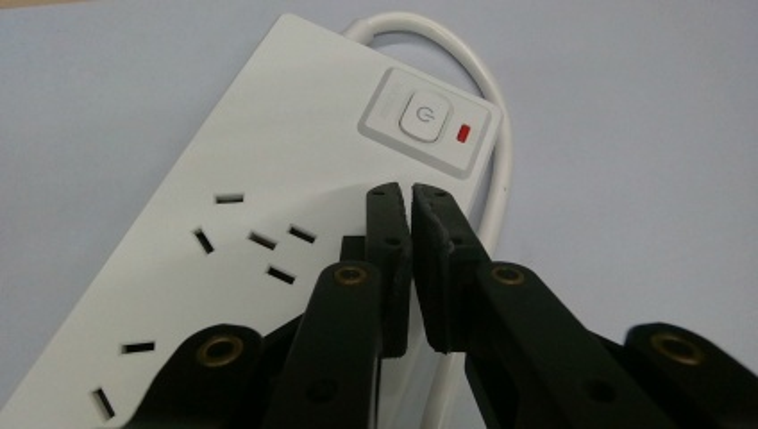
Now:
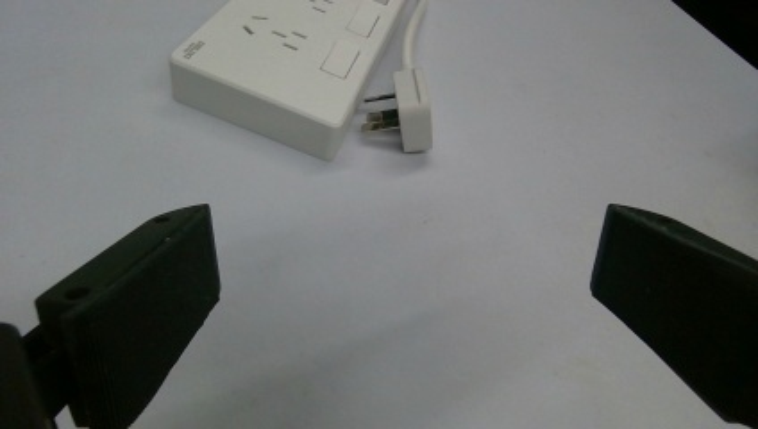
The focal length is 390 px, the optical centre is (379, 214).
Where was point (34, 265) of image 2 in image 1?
out of view
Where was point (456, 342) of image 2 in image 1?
out of view
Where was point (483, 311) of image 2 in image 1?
out of view
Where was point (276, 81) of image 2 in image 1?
out of view
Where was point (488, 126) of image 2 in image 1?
out of view
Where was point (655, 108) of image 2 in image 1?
out of view
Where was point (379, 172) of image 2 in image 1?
out of view
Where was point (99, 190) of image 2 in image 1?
out of view
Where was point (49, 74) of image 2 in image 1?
out of view
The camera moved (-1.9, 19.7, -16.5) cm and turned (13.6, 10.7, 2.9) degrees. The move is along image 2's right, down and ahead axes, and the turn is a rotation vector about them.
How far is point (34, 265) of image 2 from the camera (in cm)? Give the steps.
Match in image 1: out of view, so can't triangulate
Depth ~ 13.6 cm
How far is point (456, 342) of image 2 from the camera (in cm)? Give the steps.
Match in image 1: out of view, so can't triangulate
Depth ~ 16.5 cm
